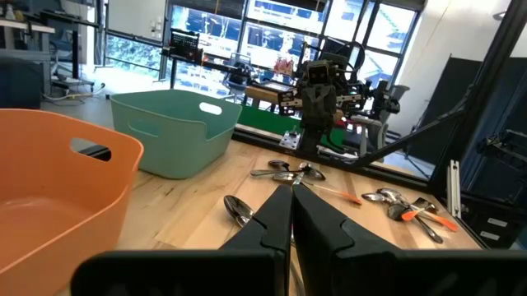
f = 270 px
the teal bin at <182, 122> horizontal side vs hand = left
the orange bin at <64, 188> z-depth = 33.8 centimeters
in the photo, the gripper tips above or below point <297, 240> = above
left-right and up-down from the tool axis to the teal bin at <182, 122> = 14.7 centimeters left / 4.8 centimeters down
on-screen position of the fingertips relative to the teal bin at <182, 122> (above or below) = below
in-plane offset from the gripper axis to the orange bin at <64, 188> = 26.9 centimeters left / 10.6 centimeters down
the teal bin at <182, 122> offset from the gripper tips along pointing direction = 32.3 centimeters
